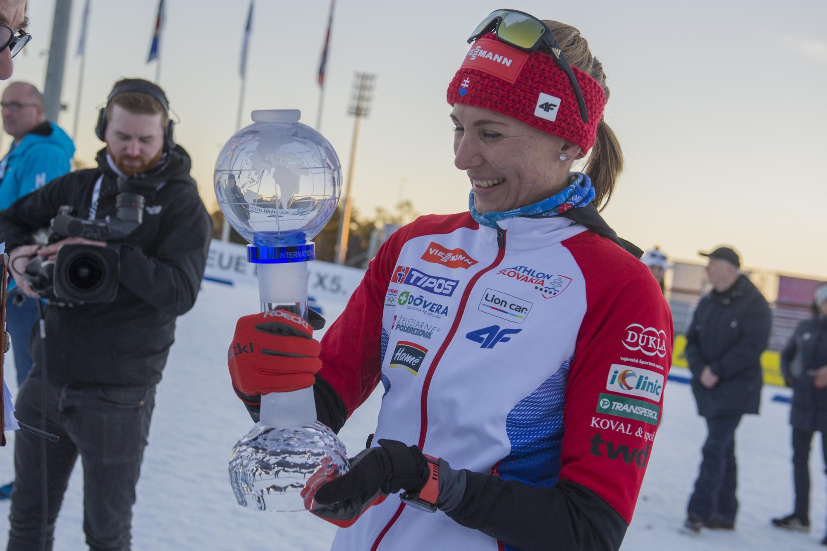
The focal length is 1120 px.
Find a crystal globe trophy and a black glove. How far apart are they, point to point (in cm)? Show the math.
Crystal globe trophy: at (280, 248), depth ≈ 125.1 cm
Black glove: at (367, 482), depth ≈ 122.4 cm
Offset in the image plane ≈ 27.4 cm
Depth offset = 125.1 − 122.4 = 2.7 cm
Total distance = √(offset in the image plane² + depth offset²) = √(27.4² + 2.7²) = 27.5 cm
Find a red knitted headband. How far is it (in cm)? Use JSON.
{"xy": [528, 89], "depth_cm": 141.8}
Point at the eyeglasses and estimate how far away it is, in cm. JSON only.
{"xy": [528, 41], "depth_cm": 144.0}
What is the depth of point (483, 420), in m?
1.35
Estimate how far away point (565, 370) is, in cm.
136.2
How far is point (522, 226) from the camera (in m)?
1.44
